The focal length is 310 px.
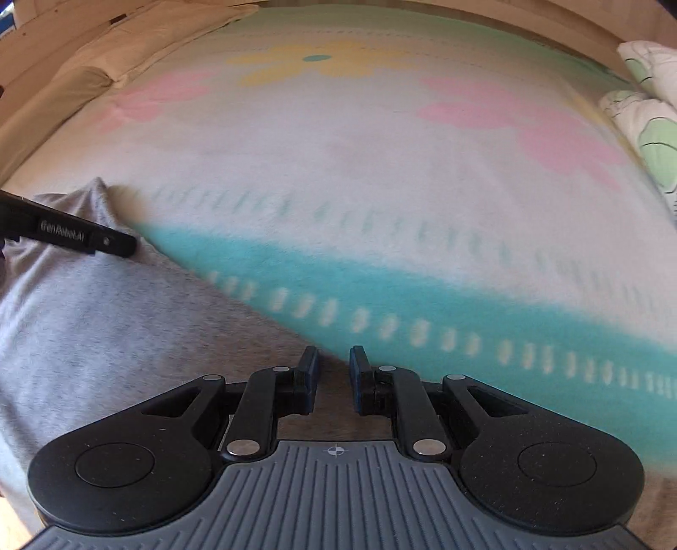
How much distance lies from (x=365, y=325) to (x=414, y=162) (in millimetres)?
172

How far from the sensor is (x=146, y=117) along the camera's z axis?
0.38 metres

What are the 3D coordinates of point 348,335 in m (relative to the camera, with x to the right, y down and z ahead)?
(0.008, 0.031, 0.185)

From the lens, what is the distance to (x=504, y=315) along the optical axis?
18.7 centimetres

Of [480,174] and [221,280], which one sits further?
[480,174]

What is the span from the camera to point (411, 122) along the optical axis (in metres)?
0.32

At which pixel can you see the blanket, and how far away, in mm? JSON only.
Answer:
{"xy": [339, 169], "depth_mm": 269}

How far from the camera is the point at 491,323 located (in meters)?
0.18

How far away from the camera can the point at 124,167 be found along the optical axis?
303 millimetres

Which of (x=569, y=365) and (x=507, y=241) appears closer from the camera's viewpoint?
(x=569, y=365)

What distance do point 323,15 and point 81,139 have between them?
77.3cm

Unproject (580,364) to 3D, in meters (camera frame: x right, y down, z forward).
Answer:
(0.168, 0.056, 0.164)

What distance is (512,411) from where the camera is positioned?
0.224ft

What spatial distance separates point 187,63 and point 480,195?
2.213 ft

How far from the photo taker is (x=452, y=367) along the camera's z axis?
0.562 ft

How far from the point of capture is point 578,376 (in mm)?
159

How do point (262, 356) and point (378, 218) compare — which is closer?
point (262, 356)

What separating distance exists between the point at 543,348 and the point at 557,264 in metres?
0.08
